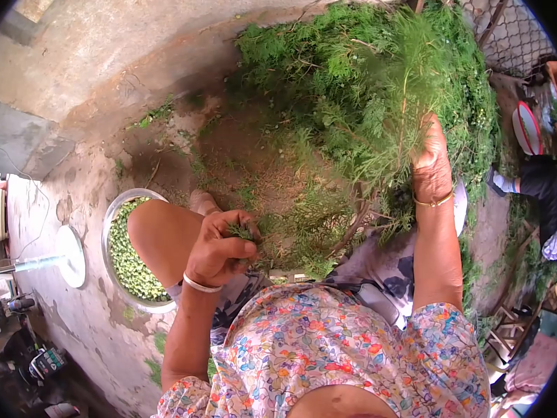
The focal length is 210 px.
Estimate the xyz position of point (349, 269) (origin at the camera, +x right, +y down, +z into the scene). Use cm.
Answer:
(14.6, 12.3, 40.8)

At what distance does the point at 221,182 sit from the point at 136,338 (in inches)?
36.48

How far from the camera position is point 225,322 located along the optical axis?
35.1 centimetres

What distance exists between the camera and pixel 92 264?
2.627 ft

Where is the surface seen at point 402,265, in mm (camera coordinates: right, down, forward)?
(210, 94, 308)

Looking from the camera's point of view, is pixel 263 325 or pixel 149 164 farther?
pixel 149 164

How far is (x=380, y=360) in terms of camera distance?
18.3 cm

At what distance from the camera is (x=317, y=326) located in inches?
10.21

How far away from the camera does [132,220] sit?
11.91 inches

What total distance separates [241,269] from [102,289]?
1.074m

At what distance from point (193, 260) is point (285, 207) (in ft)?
1.652

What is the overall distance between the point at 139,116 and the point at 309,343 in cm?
105.6

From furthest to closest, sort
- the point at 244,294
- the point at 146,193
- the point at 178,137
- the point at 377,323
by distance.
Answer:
1. the point at 178,137
2. the point at 146,193
3. the point at 244,294
4. the point at 377,323

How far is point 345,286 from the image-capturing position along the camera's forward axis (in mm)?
352

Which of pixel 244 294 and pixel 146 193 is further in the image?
pixel 146 193

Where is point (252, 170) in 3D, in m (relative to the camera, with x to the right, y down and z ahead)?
(-0.089, -0.134, 0.740)

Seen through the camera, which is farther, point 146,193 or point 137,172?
point 137,172

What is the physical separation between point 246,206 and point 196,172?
0.240m

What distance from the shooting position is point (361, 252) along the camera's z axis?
41.1 cm

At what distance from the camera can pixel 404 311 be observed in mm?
303

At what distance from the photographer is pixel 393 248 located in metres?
0.329

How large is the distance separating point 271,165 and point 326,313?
554 mm

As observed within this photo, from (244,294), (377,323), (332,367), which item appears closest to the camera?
(332,367)
